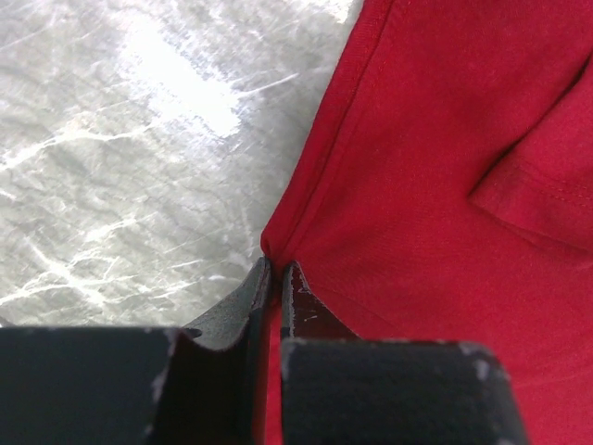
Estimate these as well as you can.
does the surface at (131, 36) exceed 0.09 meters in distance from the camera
yes
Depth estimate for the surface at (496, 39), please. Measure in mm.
It's roughly 133 millimeters from the lens.
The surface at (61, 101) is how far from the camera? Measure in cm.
The depth is 14.6 centimeters.
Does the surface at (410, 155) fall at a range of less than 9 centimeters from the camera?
no
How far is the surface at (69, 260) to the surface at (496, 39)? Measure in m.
About 0.213 meters, straight-line.
